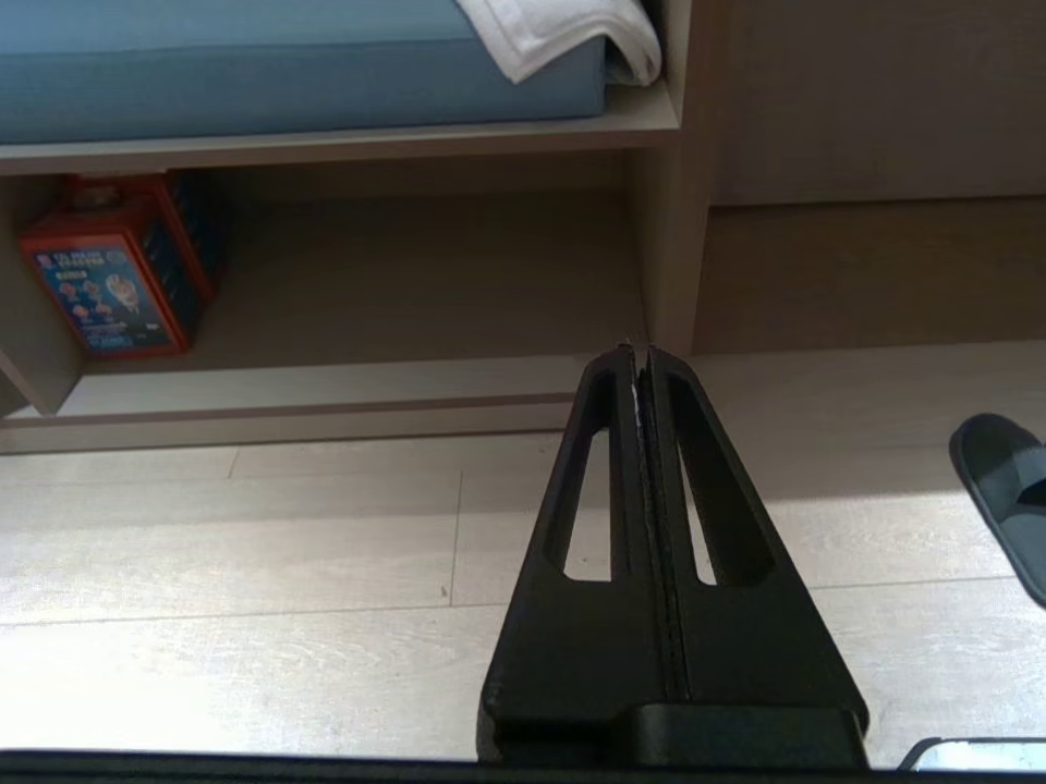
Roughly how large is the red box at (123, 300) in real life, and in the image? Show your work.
Real size ~ 19.9 cm
Endpoints: (81, 210), (150, 355)
Size in the image = sqrt((150 - 81)**2 + (355 - 210)**2) = 161 px
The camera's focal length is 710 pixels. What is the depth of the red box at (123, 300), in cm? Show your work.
Distance = focal length * real size / size in the image = 710 * 19.9 / 161 = 87.8 cm
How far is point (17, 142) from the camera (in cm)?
66.6
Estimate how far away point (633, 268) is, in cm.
108.6
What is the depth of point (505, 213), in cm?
119.6
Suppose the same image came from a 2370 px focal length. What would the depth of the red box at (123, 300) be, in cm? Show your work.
Distance = focal length * real size / size in the image = 2370 * 19.9 / 161 = 292.9 cm
